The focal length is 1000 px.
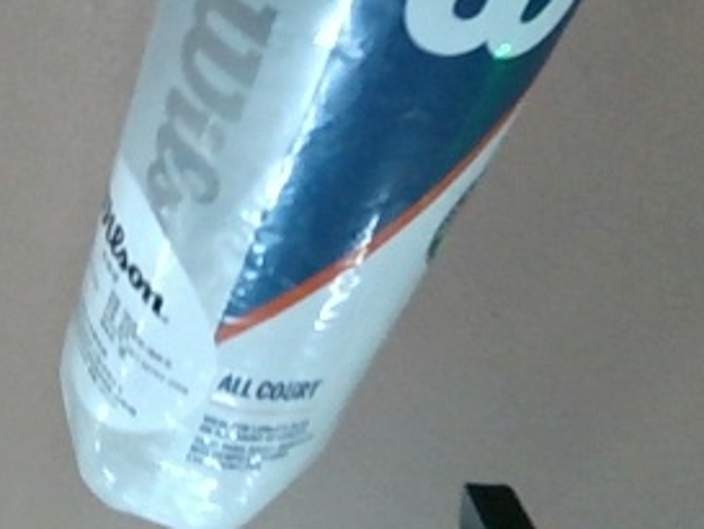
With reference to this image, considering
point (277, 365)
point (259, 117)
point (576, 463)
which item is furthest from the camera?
point (576, 463)

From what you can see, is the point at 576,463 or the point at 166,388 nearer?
the point at 166,388

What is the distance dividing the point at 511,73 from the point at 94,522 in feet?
0.946

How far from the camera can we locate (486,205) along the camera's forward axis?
0.268 meters

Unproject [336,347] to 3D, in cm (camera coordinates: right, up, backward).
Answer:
(-0.4, -1.7, -21.5)

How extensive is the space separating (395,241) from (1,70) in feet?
0.427

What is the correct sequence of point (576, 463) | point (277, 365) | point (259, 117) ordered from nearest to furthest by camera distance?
point (259, 117)
point (277, 365)
point (576, 463)

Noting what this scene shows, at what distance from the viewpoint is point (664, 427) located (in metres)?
0.315

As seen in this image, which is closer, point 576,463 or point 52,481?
point 576,463

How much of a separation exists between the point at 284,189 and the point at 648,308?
14.1 cm

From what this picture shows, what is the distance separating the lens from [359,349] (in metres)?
0.223

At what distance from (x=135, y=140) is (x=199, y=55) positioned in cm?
3.3

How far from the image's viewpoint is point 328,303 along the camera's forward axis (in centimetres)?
20.2

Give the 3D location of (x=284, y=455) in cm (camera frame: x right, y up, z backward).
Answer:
(-1.7, -4.5, -24.4)

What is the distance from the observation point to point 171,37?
182 mm

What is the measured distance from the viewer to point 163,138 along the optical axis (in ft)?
0.624

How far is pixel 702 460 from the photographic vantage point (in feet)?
1.055

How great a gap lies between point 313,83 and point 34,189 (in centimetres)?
14.7

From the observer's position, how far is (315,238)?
0.618ft

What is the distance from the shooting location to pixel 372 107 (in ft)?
0.552

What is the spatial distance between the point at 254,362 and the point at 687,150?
118 millimetres

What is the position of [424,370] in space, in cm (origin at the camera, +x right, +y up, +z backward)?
(2.1, -3.1, -31.2)

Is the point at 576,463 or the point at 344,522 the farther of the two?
the point at 344,522
